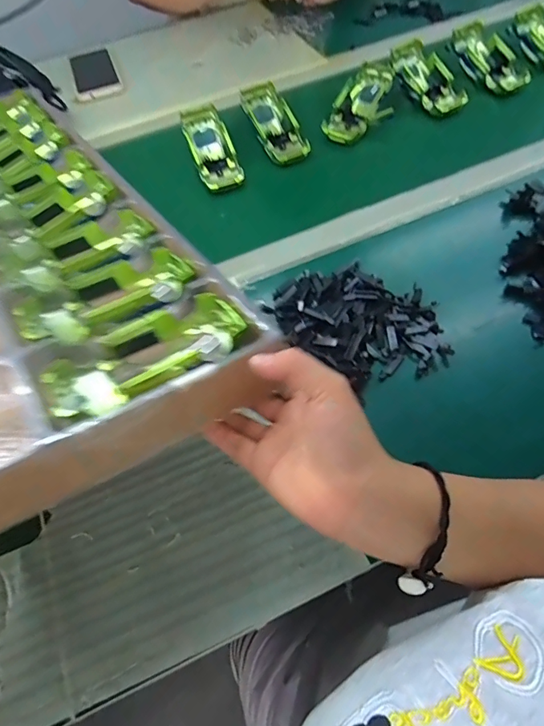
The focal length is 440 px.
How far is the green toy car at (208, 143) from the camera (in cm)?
57.9
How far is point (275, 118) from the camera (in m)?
0.588
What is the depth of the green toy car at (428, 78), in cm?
63.3
